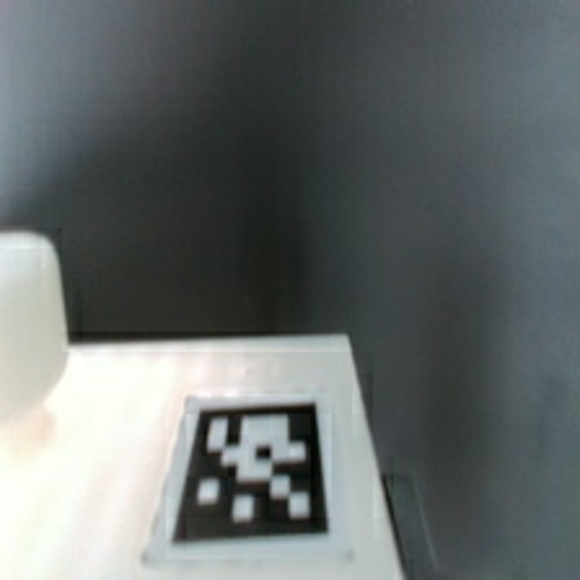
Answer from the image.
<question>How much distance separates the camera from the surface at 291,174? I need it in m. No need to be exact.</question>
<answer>The camera is 0.10 m from the surface at 291,174.</answer>
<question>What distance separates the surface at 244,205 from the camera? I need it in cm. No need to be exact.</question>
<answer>I'd estimate 10 cm.</answer>
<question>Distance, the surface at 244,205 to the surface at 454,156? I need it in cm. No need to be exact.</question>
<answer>Around 5 cm.</answer>
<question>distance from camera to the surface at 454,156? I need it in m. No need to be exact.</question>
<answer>Roughly 0.10 m from the viewpoint.</answer>
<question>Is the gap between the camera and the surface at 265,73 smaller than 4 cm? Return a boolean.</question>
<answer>False</answer>
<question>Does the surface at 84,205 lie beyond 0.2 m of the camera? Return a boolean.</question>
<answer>False</answer>
